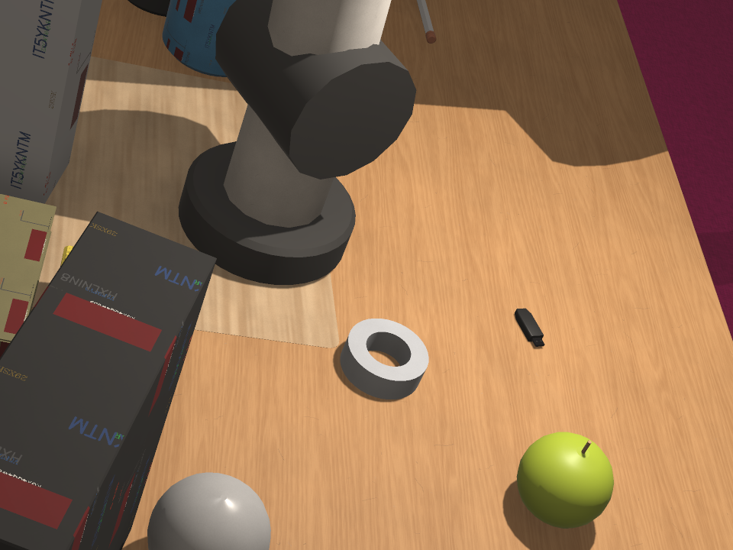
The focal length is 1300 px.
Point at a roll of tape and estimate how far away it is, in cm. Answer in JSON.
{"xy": [376, 372], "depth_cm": 86.1}
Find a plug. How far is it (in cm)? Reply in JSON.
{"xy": [529, 327], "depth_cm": 96.3}
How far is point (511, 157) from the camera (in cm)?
113.6
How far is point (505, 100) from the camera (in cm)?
120.3
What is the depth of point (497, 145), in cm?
114.3
